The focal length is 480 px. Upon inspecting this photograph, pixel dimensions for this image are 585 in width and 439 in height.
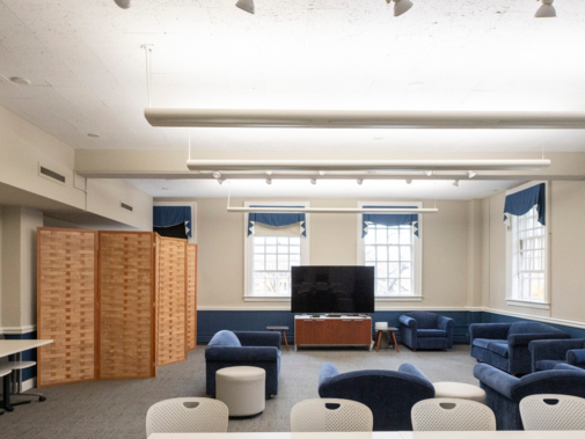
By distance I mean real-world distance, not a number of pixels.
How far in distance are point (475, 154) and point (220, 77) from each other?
12.2 feet

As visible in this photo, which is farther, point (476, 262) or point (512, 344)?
point (476, 262)

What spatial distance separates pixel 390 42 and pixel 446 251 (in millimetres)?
7556

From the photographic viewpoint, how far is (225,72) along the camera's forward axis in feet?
13.8

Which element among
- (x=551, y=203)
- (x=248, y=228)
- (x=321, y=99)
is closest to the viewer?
(x=321, y=99)

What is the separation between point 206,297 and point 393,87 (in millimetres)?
6928

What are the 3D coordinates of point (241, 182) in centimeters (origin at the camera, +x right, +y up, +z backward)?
(-90, 62, -883)

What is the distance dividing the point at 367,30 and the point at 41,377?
5.79 m

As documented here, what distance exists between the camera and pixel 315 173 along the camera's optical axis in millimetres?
6220

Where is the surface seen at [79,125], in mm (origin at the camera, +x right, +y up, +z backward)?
(-2344, 1003, -5571)

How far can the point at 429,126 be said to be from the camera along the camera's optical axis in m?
3.80

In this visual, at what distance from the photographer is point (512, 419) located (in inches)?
144

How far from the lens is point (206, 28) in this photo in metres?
3.48

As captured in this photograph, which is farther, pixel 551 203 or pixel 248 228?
pixel 248 228

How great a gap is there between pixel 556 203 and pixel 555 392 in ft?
15.6

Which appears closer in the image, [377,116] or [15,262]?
[377,116]

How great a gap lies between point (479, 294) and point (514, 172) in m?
4.94

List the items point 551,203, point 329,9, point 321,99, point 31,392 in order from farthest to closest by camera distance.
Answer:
point 551,203
point 31,392
point 321,99
point 329,9

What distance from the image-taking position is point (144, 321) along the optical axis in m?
6.87

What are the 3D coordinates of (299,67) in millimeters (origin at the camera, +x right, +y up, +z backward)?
(65, 1215, -4109)

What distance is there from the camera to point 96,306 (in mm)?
6850

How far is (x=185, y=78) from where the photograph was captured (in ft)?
14.3

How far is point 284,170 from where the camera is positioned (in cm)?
576
